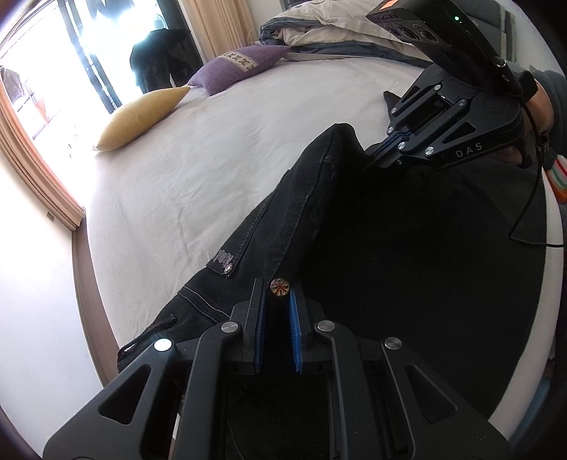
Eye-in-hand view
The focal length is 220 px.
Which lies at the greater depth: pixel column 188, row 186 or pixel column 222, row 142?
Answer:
pixel column 222, row 142
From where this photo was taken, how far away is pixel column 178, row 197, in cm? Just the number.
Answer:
35.9
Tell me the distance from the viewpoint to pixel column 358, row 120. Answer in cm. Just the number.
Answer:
40.5
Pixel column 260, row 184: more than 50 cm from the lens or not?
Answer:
No
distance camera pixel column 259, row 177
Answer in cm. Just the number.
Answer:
34.1
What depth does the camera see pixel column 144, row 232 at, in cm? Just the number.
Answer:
32.7
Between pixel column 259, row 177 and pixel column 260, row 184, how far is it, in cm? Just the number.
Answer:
1.7
